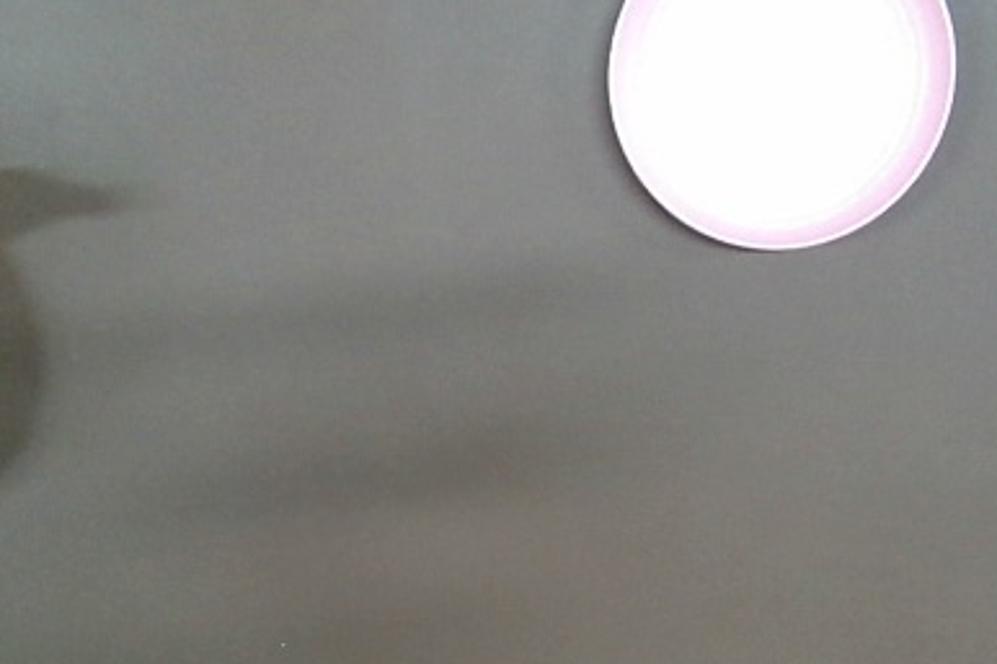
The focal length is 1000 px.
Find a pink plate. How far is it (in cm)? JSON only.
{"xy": [783, 32], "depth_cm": 57.2}
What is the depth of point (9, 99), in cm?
60.6
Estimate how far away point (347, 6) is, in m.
0.586
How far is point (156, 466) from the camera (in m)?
0.659
